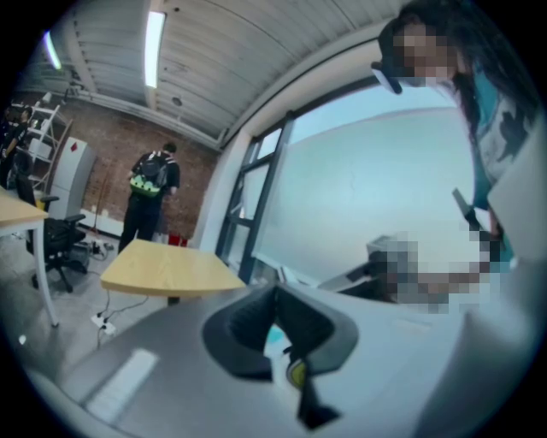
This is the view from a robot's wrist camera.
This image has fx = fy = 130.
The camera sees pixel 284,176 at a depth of 1.3 m.
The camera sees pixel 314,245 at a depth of 0.9 m.
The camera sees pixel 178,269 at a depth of 0.5 m.
